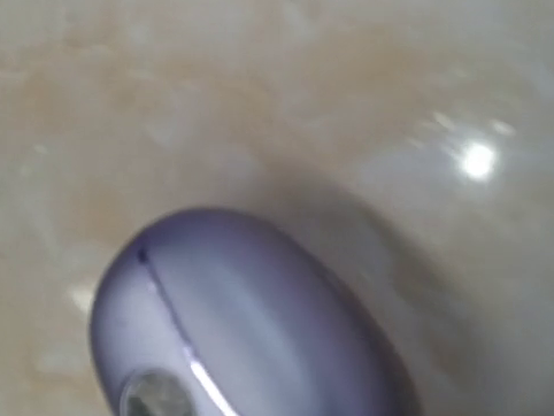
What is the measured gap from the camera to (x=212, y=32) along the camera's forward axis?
5.28 inches

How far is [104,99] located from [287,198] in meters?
0.060

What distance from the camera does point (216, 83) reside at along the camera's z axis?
0.131 meters

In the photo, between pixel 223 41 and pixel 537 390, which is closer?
pixel 537 390

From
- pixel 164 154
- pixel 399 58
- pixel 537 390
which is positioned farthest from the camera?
pixel 164 154

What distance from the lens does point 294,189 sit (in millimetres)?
119

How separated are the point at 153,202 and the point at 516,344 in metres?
0.082

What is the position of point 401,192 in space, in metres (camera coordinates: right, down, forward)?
(0.023, -0.003, 0.109)

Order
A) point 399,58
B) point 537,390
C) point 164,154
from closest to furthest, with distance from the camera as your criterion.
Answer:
point 537,390
point 399,58
point 164,154

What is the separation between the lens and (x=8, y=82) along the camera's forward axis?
16.4 cm

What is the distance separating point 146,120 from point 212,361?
0.070 meters

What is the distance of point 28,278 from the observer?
0.482 ft

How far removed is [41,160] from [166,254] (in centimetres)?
7.2

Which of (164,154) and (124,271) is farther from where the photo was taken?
(164,154)

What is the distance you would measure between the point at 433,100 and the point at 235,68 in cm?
4.6

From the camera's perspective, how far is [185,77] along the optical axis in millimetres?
135

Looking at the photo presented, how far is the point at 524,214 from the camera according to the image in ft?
0.326

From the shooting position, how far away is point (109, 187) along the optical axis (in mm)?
140

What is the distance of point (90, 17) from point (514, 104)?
0.113 m

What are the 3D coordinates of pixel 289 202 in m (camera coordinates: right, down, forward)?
(0.002, -0.001, 0.119)

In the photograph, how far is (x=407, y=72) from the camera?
4.43 inches

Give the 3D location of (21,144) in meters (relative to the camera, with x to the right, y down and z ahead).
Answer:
(-0.072, -0.018, 0.157)

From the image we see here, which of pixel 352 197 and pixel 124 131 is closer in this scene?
pixel 352 197
